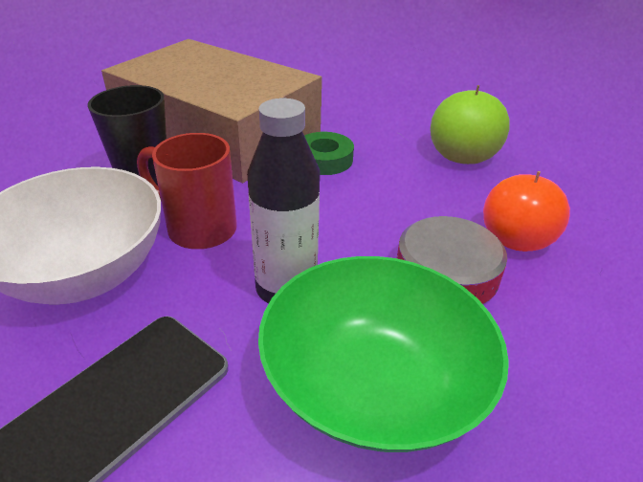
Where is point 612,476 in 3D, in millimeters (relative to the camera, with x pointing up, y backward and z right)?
(-139, -321, 171)

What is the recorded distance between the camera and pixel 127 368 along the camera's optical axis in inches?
14.01

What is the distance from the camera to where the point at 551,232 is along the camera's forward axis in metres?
0.45

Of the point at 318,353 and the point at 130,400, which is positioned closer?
the point at 130,400

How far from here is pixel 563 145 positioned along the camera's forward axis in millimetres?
635

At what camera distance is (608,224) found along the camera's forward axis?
0.52m

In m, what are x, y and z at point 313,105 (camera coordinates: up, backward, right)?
(0.158, -0.610, -0.010)

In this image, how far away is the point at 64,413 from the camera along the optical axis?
0.33 m

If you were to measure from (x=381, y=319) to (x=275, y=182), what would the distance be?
0.445ft

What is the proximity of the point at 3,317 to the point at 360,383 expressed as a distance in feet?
0.94

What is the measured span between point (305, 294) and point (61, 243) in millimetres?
242

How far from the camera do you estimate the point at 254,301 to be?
422mm

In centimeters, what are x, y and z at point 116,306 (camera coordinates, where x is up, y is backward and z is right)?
(-5.3, -41.2, -16.7)

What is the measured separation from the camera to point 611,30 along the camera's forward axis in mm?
971

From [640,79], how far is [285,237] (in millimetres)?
684

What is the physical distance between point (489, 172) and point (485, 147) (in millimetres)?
39

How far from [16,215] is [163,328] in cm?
18.4

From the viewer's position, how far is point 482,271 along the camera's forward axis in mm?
406

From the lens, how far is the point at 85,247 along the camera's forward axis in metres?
0.46
